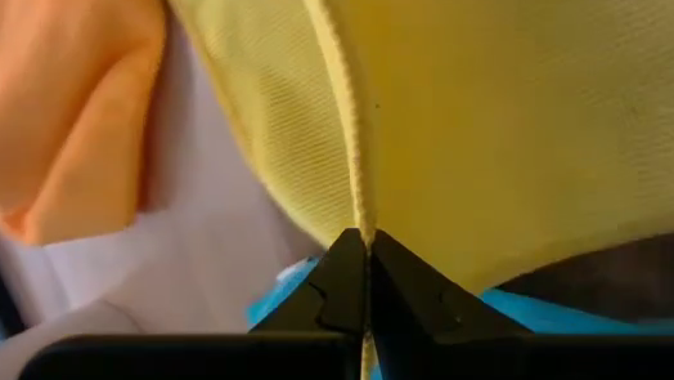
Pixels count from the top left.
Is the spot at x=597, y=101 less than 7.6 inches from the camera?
yep
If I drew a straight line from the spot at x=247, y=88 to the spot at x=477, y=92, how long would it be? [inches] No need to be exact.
approximately 3 inches
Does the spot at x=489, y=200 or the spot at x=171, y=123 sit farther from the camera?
the spot at x=171, y=123
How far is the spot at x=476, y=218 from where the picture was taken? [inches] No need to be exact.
approximately 5 inches
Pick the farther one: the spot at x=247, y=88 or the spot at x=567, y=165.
the spot at x=247, y=88
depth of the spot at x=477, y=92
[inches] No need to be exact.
approximately 5 inches
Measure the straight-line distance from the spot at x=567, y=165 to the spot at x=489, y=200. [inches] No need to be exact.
approximately 1 inch
